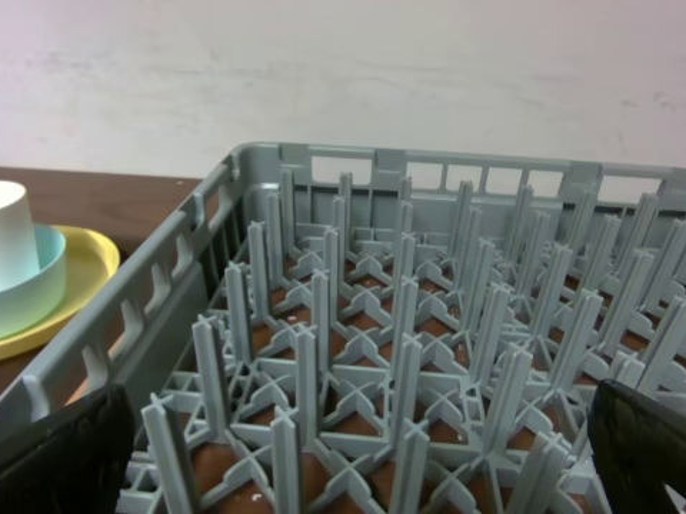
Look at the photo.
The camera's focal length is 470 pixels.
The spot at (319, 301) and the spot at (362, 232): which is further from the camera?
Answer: Depth comparison of the spot at (319, 301) and the spot at (362, 232): the farther is the spot at (362, 232).
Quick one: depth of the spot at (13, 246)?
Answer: The camera is separated from the spot at (13, 246) by 34.5 centimetres.
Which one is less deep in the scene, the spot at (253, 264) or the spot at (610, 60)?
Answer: Measured from the camera, the closer of the spot at (253, 264) and the spot at (610, 60) is the spot at (253, 264).
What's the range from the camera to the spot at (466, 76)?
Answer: The spot at (466, 76) lies at roughly 53.4 centimetres from the camera.
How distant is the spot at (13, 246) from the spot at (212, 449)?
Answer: The distance from the spot at (212, 449) to the spot at (13, 246) is 22.1 centimetres.
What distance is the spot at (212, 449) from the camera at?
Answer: The picture puts the spot at (212, 449) at a depth of 26.5 centimetres.
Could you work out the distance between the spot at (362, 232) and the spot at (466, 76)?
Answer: Straight-line distance, the spot at (362, 232) to the spot at (466, 76): 23.4 centimetres.
